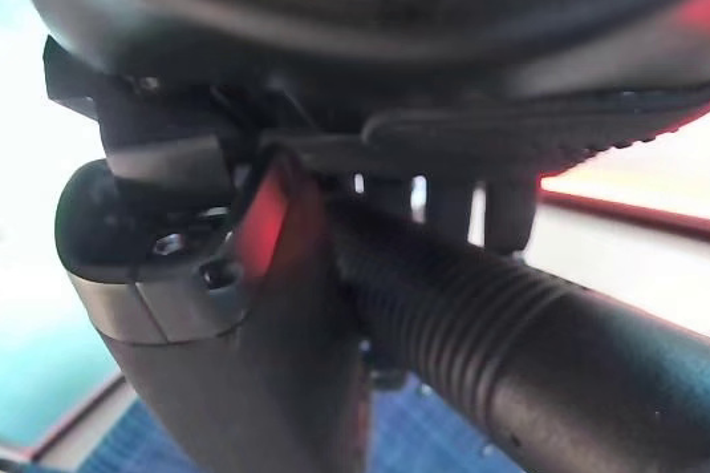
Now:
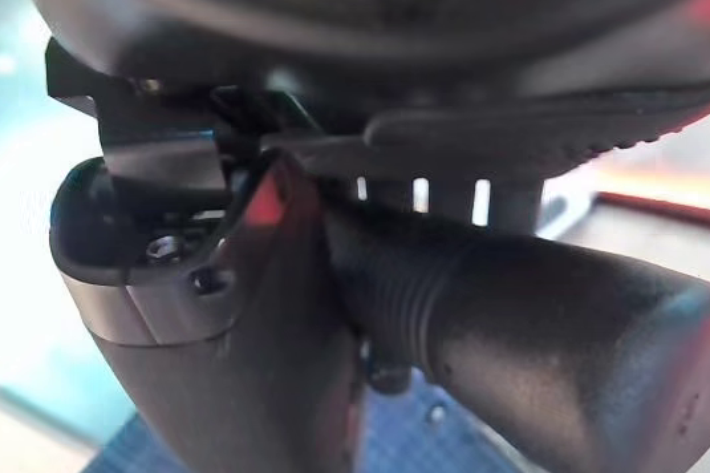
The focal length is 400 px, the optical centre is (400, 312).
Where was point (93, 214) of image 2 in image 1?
on the gripper
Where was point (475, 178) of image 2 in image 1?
on the gripper
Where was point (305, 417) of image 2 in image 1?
on the gripper
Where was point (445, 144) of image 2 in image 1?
on the gripper
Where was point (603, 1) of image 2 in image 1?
on the gripper
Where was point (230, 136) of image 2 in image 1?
on the gripper
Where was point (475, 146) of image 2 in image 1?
on the gripper
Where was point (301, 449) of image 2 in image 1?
on the gripper
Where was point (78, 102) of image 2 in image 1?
on the gripper
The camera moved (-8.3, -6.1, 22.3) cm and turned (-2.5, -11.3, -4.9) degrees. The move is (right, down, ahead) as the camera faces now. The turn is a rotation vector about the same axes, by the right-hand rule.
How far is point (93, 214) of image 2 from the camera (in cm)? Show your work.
Same point in image 1: it moves with the camera, so can't triangulate
Estimated depth ≈ 6.1 cm
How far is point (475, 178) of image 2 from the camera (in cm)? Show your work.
Same point in image 1: it moves with the camera, so can't triangulate
Estimated depth ≈ 7.3 cm
